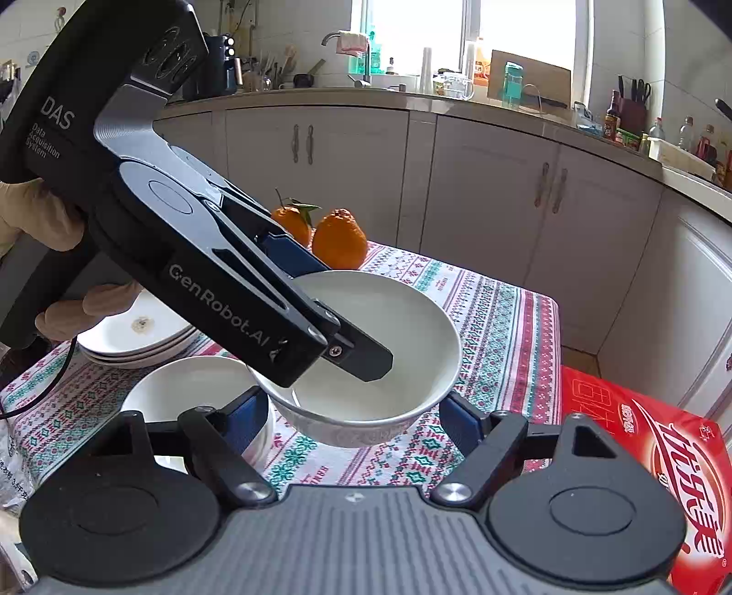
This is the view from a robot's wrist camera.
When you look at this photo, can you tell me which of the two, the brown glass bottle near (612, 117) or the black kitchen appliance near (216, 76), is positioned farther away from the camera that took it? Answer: black kitchen appliance
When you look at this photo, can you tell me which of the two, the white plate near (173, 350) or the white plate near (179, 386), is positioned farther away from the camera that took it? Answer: white plate near (173, 350)
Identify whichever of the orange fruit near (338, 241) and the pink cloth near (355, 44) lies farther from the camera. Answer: pink cloth
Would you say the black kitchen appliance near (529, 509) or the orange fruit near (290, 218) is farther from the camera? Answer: orange fruit
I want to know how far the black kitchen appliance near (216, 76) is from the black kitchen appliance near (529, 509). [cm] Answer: 160.9
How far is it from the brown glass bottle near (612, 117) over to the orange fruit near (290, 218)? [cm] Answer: 134.3
